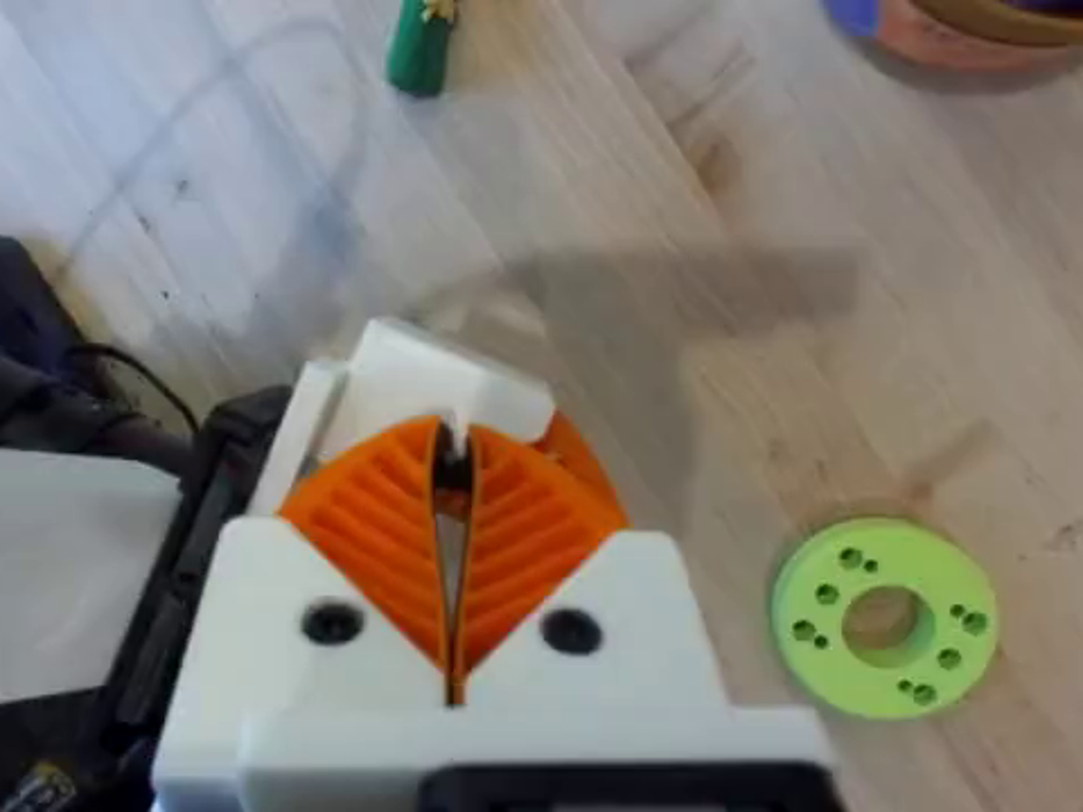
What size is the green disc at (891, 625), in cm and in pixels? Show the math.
Real span: about 9.1 cm
Edge pixels: (807, 541), (961, 696)
Span in pixels = sqrt((961 - 807)^2 + (696 - 541)^2) = 218 px
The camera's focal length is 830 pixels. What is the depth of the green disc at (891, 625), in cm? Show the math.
Depth = focal length * real span / span in pixels = 830 * 9.1 / 218 = 34.6 cm
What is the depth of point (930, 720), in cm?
37.4
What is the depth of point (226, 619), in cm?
11.8
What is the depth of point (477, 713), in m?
0.10
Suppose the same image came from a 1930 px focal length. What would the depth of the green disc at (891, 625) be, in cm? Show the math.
Depth = focal length * real span / span in pixels = 1930 * 9.1 / 218 = 80.6 cm
